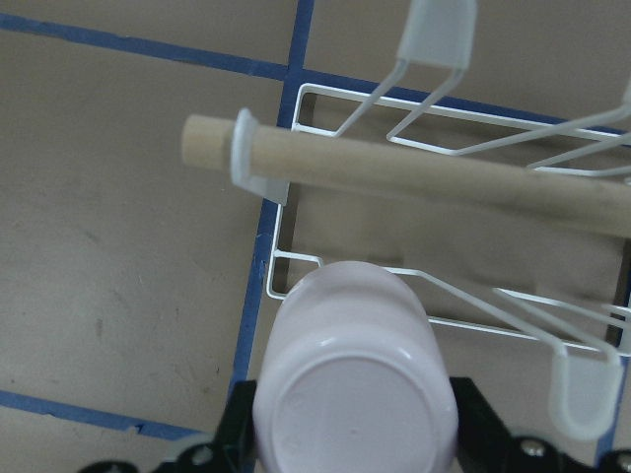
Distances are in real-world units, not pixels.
Straight-line distance, pixel column 515, row 109 to pixel column 515, row 182? Say it as you would aloud.
Answer: One hundred ninety-seven millimetres
Which is farther away in this picture, pixel column 515, row 182 or pixel column 552, row 168?
Answer: Pixel column 552, row 168
Depth estimate for pixel column 33, row 447, please. Say it as you would aloud.
Answer: Two hundred ninety-five millimetres
How far off is pixel column 124, row 18 from whoever took this picture? Say it as you would aloud.
Answer: Two hundred eighty-eight millimetres
